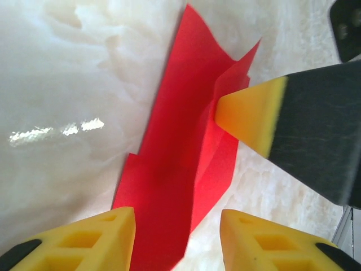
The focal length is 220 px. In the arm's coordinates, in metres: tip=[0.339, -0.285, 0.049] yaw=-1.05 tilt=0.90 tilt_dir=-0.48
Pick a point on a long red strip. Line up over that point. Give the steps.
Long red strip: pixel (180, 164)
Where the gripper would land: (132, 201)
Error right in the picture ≈ 0.027 m
Error up in the picture ≈ 0.018 m
Picture right, in the arm's axes = (cos(yaw), sin(yaw)) = (cos(-1.05), sin(-1.05)) = (0.498, -0.867)
Picture up, in the arm's axes = (-sin(yaw), cos(yaw)) = (0.867, 0.498)
Move = error right · picture right + error up · picture up = 0.027 · (0.498, -0.867) + 0.018 · (0.867, 0.498) = (0.029, -0.014) m
New position = tip + move = (0.339, -0.285) + (0.029, -0.014) = (0.368, -0.299) m
Length of the move = √(0.029² + (-0.014)²) = 0.032 m
Lined up before the move (within 0.02 m)? 0.032 ≥ 0.02, so no
